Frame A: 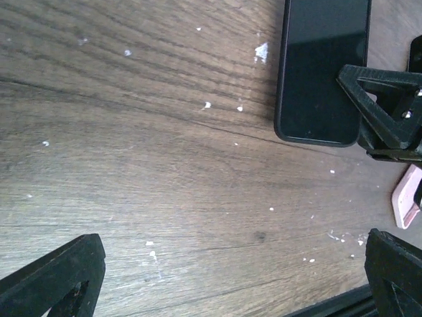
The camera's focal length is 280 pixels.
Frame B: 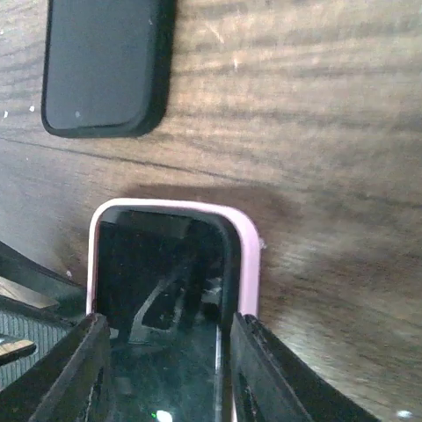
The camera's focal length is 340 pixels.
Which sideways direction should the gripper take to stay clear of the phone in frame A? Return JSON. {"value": "left"}
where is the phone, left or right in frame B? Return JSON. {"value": "left"}
